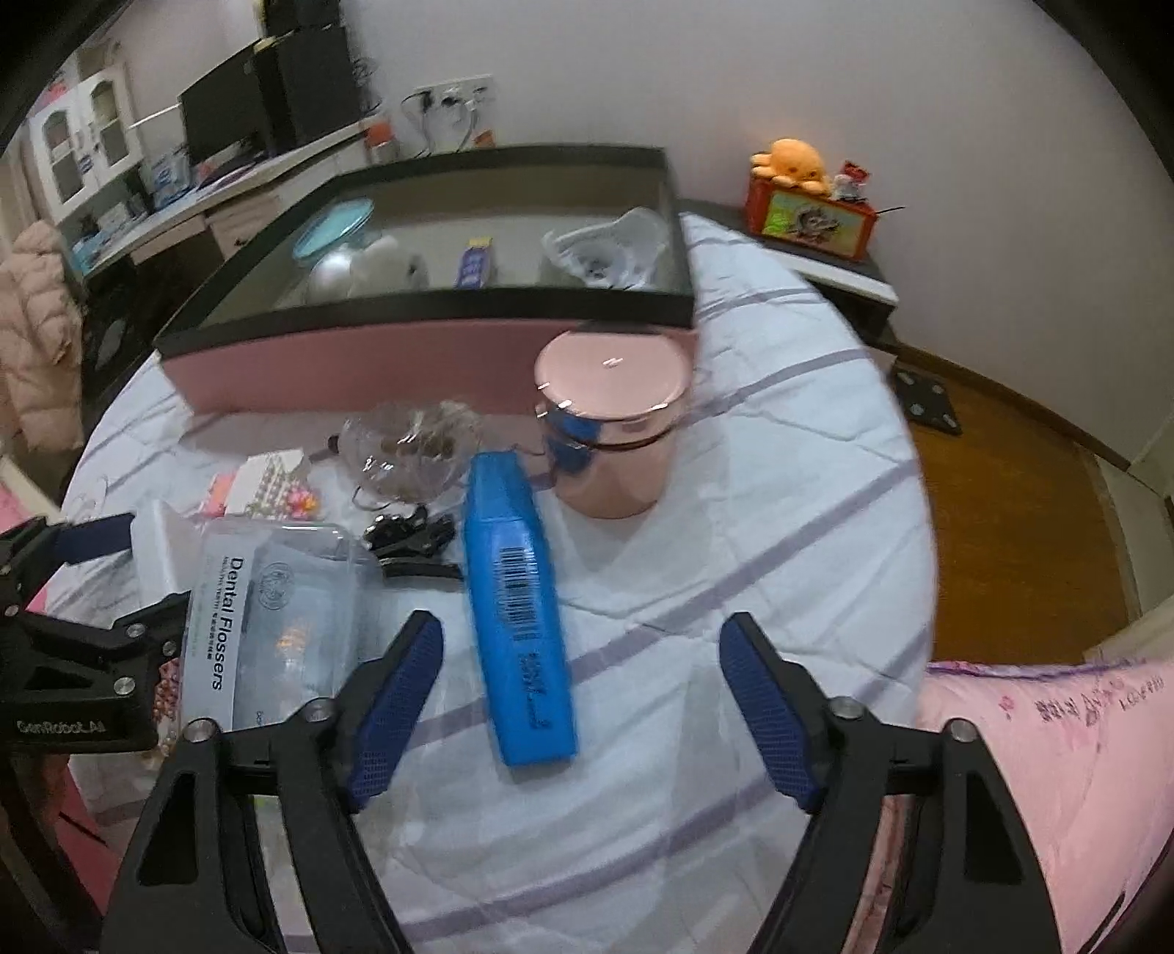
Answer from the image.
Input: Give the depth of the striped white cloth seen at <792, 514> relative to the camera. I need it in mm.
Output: 152 millimetres
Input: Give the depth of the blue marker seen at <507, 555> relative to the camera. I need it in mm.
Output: 131 millimetres
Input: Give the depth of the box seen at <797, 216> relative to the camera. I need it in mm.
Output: 867 millimetres
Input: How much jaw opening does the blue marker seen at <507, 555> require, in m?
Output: 0.024 metres
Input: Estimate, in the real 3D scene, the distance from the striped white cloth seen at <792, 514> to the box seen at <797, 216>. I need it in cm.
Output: 111.6 centimetres
